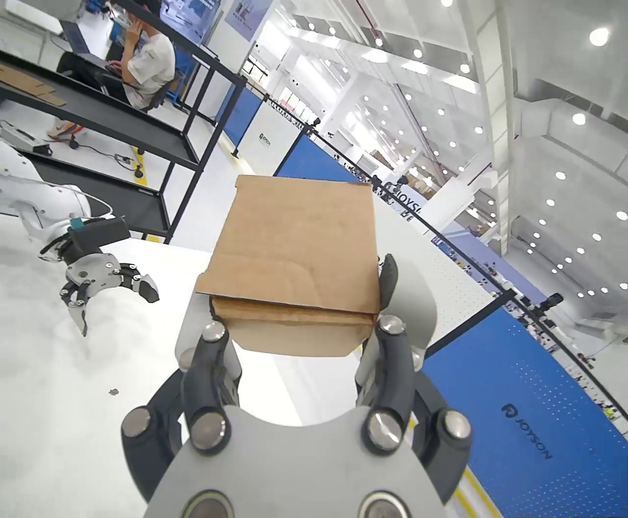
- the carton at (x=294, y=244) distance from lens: 109 mm
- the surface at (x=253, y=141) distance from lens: 3498 mm
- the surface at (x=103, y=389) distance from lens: 383 mm
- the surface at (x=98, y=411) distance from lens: 359 mm
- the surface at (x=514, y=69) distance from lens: 2897 mm
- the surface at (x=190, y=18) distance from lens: 2589 mm
